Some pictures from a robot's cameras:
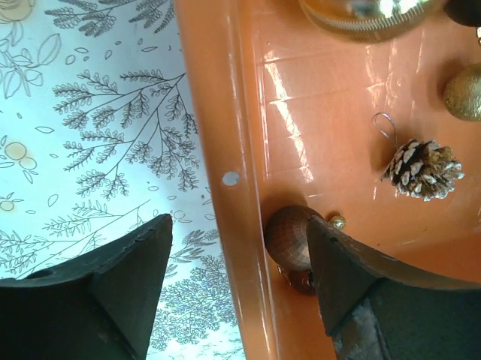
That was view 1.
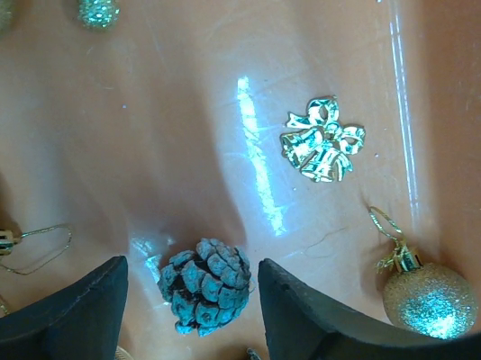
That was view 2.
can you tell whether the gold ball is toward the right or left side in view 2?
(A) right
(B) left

(A) right

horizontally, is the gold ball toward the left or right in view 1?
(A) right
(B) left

(A) right

